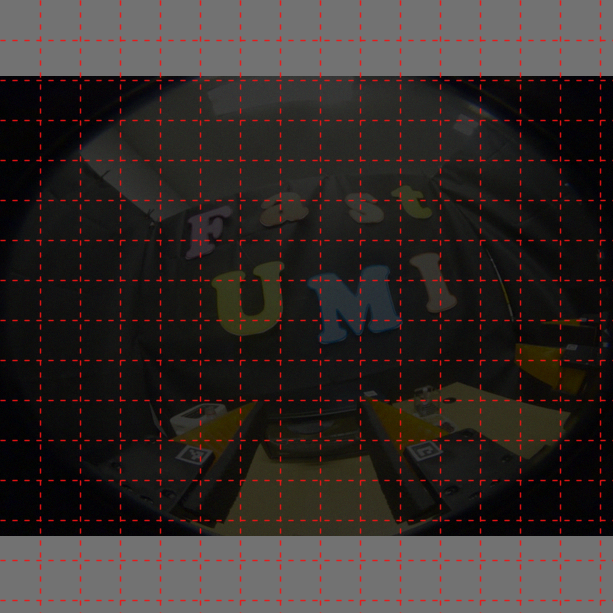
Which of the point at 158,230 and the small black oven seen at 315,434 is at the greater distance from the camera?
The point at 158,230.
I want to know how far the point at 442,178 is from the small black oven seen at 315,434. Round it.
About 172 centimeters.
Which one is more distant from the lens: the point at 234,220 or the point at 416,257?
The point at 234,220.
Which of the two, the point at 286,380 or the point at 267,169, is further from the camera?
The point at 267,169.
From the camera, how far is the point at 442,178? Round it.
About 90 centimeters.
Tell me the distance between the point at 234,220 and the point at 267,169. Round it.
About 208 centimeters.
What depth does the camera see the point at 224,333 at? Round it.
About 86 centimeters.
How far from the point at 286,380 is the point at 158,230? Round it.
About 148 centimeters.
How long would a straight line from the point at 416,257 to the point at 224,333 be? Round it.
About 99 centimeters.
